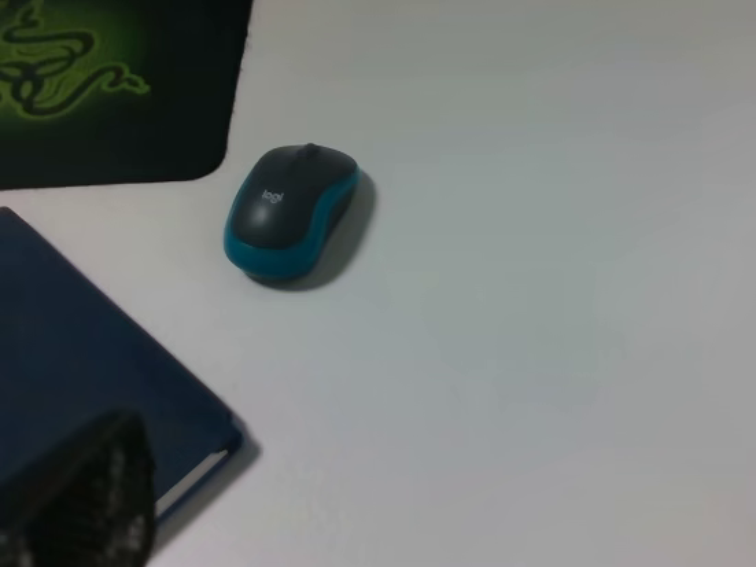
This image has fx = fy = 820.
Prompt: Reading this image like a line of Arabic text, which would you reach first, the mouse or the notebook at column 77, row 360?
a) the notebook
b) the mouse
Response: b)

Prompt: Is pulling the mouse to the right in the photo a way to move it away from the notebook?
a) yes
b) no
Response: a)

